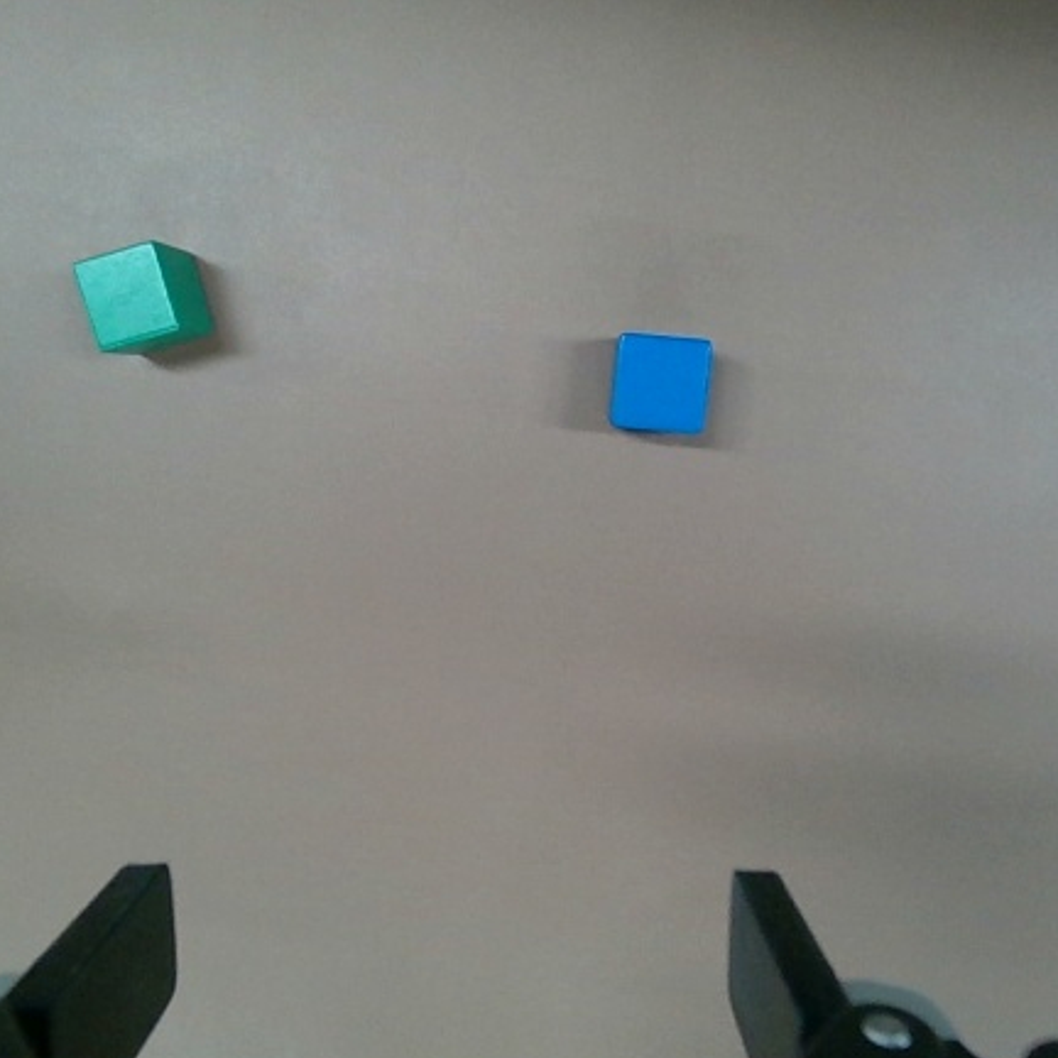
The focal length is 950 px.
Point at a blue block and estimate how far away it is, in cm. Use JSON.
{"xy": [662, 368], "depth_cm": 49.9}
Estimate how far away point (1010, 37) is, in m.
0.506
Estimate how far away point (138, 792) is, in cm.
60.9
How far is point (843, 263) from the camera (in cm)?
53.0
